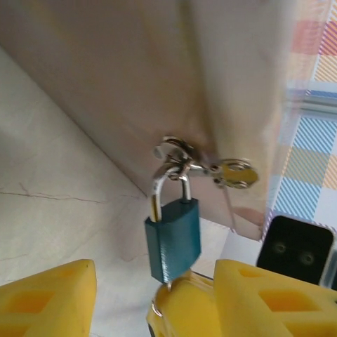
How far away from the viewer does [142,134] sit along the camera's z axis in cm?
10.3

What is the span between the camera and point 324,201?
26.33 inches

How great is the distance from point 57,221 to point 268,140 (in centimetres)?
10.5

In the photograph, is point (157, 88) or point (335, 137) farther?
point (335, 137)

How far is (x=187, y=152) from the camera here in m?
0.095

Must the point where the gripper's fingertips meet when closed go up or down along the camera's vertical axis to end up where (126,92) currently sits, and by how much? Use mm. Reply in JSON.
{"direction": "up", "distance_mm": 58}

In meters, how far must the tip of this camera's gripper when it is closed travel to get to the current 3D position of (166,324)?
0.031

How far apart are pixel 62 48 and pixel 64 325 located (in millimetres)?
70

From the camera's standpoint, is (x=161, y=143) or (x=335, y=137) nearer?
(x=161, y=143)

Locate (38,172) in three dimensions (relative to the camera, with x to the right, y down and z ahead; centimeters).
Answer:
(-5.5, 0.2, 11.3)

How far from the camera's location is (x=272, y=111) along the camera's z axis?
6.1cm

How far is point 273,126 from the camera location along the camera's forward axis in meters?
0.066

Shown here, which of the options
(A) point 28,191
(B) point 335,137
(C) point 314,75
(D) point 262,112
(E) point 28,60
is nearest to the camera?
(D) point 262,112

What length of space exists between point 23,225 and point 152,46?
9.4cm

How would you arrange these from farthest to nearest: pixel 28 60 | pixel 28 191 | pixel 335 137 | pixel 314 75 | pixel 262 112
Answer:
pixel 335 137, pixel 314 75, pixel 28 191, pixel 28 60, pixel 262 112

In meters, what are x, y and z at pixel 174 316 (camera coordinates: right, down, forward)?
(0.002, 0.057, 0.106)

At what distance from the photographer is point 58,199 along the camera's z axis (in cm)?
12.7

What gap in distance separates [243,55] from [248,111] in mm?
16

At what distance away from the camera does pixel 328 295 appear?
0.223 feet

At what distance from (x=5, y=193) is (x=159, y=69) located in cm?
7.8

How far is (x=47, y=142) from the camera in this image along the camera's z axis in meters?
0.113

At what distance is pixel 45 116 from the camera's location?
10.9cm

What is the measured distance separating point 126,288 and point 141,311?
0.063 meters

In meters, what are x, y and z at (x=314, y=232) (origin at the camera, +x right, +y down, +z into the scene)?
(0.088, 0.039, 0.170)

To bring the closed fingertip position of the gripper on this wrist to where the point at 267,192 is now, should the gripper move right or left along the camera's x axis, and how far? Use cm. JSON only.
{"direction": "right", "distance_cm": 4.2}

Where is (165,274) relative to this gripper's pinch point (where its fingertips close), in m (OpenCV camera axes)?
(0.003, 0.003, 0.008)

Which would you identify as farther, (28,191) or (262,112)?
(28,191)
